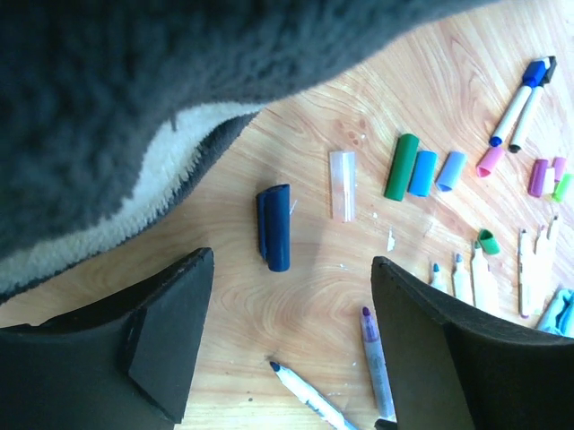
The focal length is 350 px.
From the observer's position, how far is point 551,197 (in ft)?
1.465

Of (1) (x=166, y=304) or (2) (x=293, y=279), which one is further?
(2) (x=293, y=279)

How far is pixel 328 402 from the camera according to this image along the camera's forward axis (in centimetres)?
22.7

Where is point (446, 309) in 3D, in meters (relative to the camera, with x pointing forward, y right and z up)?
(0.088, 0.039, -0.023)

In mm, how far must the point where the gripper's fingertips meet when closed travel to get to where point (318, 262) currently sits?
52

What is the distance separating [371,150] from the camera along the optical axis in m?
0.211

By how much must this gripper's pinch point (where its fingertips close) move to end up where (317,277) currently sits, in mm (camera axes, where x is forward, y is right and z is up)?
(51, 15, -15)

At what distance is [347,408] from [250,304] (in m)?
0.127

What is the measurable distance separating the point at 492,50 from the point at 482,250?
0.179m

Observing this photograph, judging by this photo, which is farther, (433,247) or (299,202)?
(433,247)

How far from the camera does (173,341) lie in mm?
100

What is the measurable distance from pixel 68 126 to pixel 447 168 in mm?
262

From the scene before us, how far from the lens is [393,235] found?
240 mm

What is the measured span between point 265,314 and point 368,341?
0.088m

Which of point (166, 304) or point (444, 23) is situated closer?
point (166, 304)

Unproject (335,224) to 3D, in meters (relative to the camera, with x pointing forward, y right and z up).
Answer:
(0.202, 0.025, -0.004)

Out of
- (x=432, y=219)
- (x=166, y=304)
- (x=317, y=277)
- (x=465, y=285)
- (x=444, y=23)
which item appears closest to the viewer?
(x=166, y=304)

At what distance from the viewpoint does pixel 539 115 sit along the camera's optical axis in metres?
0.372

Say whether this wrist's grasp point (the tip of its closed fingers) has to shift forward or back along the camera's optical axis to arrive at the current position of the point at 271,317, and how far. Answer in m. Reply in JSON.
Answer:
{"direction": "forward", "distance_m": 0.035}

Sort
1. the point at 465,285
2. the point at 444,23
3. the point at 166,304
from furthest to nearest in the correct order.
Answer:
the point at 465,285
the point at 444,23
the point at 166,304

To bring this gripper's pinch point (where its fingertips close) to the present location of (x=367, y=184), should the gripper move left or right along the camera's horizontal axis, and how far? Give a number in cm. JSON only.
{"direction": "right", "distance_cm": 4.6}

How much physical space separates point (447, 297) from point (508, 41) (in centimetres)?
30.1

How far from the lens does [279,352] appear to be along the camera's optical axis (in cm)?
19.2

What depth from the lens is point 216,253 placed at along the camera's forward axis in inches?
6.20

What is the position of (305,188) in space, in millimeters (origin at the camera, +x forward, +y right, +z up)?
(184, 7, 15)

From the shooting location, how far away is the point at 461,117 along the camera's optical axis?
0.270 meters

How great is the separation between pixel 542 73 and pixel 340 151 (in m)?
0.272
